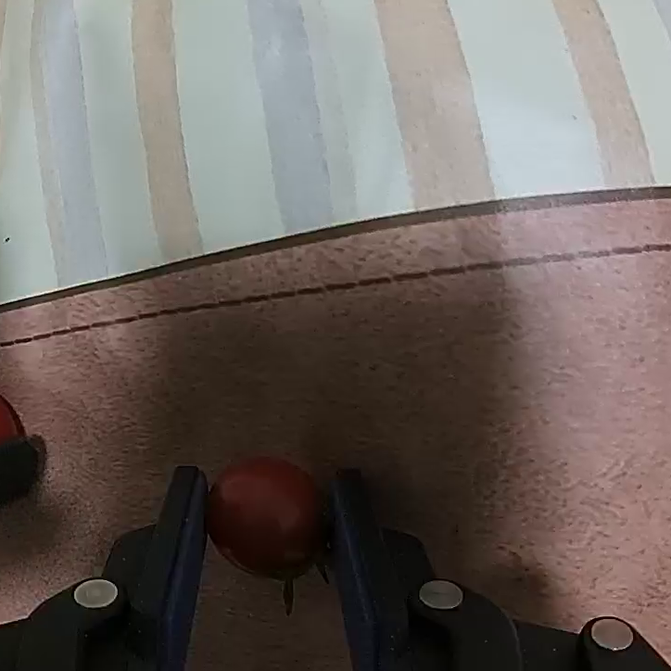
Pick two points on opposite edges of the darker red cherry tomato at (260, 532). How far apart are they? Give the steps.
Real size ~ 2.5 cm
Endpoints: (233, 565), (310, 474)
Size in pixels = sqrt((310 - 233)**2 + (565 - 474)**2) = 119 px
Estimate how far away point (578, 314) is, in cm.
11.4
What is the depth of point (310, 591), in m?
0.13
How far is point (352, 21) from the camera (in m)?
0.12
